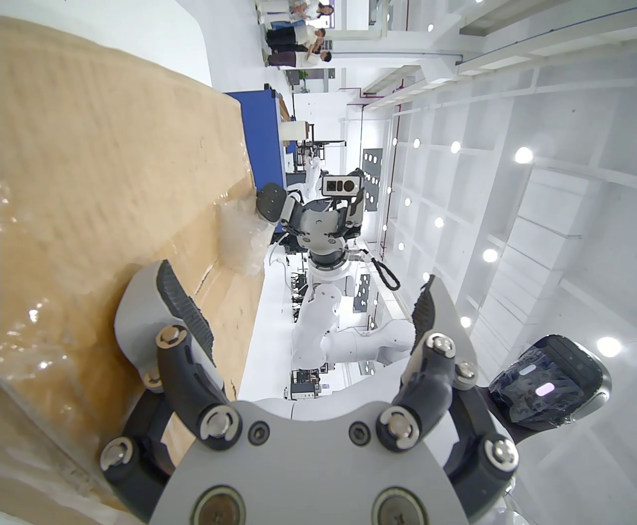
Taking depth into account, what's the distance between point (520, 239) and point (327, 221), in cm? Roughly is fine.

Roughly 547 centimetres.

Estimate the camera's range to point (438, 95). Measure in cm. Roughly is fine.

It's roughly 559 centimetres from the lens.

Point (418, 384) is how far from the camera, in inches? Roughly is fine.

3 inches.

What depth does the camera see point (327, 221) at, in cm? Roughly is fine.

Close to 33 centimetres.

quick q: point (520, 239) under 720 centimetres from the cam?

yes

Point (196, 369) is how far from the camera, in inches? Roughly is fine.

It's roughly 3 inches from the lens.

